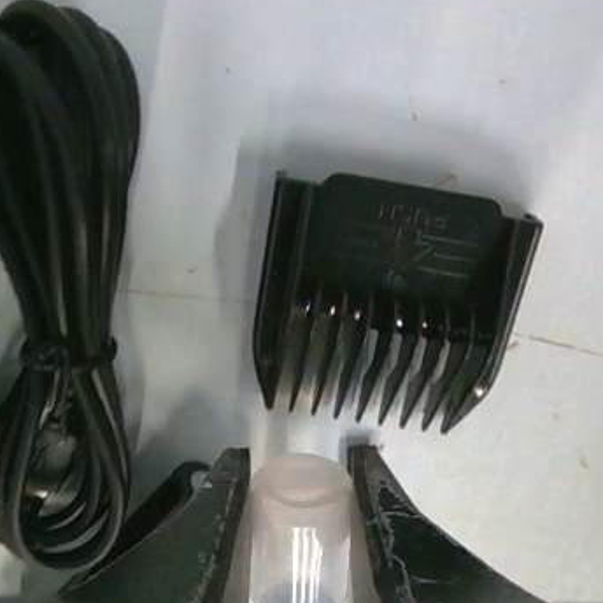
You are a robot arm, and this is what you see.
> Which way should a wrist camera swing, right or left, to re-center its view from the black comb attachment @ (391,304) to the translucent cap @ (297,540)?
left
> If x runs from the photo's left edge rightward, is the black comb attachment @ (391,304)'s x minus the translucent cap @ (297,540)'s x negative?
no
> After applying np.flipud to the image, which would appear lower, the translucent cap @ (297,540) or the black comb attachment @ (391,304)?
the black comb attachment
